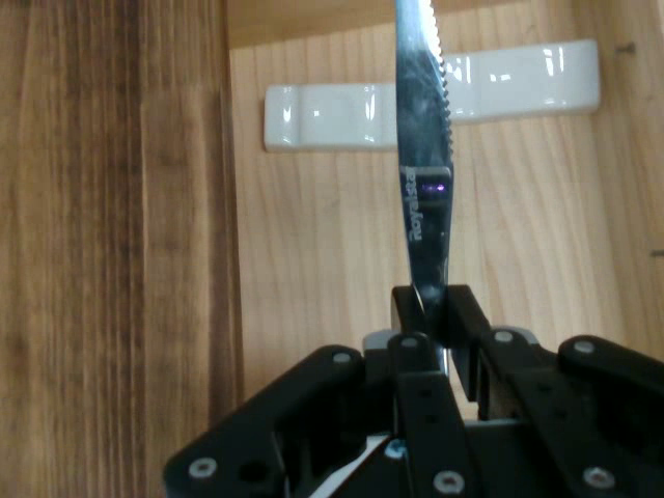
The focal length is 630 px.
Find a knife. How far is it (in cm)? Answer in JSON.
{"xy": [424, 156], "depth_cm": 18.3}
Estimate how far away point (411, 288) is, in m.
0.196
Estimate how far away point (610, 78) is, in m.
0.407
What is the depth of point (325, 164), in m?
0.451
